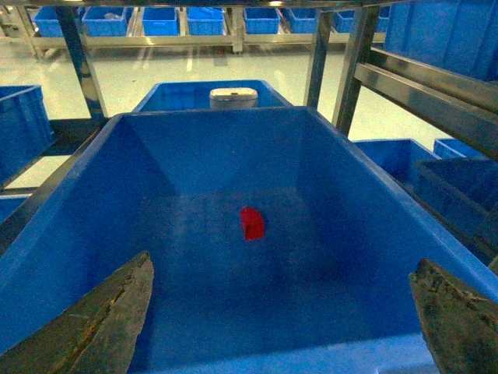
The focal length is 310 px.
end effector approach distance the red cube - 34 cm
the red cube sideways correction - 2 cm left
